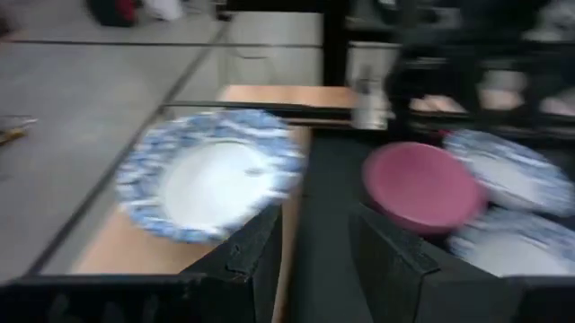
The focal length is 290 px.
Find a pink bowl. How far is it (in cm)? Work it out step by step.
Position in the image: (426, 191)
Edge pixels: (385, 146), (458, 226)
Span in the image = √((458 − 385)² + (226 − 146)²) = 108 px
Real span ≈ 15.4 cm
Distance from the camera = focal length × real span / span in the image = 290 × 15.4 / 108 = 41.4 cm
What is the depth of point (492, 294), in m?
0.040
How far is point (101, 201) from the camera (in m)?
1.600
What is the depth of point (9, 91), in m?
2.429
